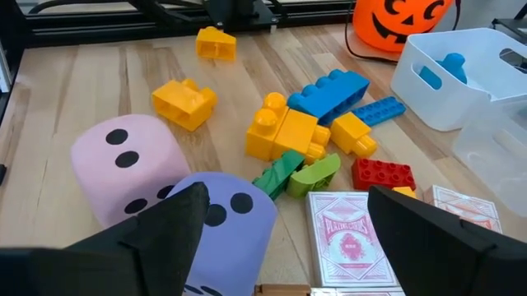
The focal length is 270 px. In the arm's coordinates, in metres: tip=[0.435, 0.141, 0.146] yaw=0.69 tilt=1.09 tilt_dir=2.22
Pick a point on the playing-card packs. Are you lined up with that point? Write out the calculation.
Playing-card packs: at (352, 237)
Going straight down, the gripper lands at: (263, 288)
Offset right in the image ≈ 0.084 m
Offset up in the image ≈ 0.047 m
Image right, in the arm's axes = (cos(yaw), sin(yaw)) = (cos(0.69), sin(0.69)) = (0.771, 0.637)
Image up, in the arm's axes = (-sin(yaw), cos(yaw)) = (-0.637, 0.771)
Move = offset right × image right + offset up × image up = 0.084 × (0.771, 0.637) + 0.047 × (-0.637, 0.771) = (0.035, 0.090) m
New position = tip + move = (0.435, 0.141) + (0.035, 0.090) = (0.470, 0.231) m
Distance to move = √(0.035² + 0.090²) = 0.097 m
Lined up (within 0.02 m)? 0.097 ≥ 0.02, so no
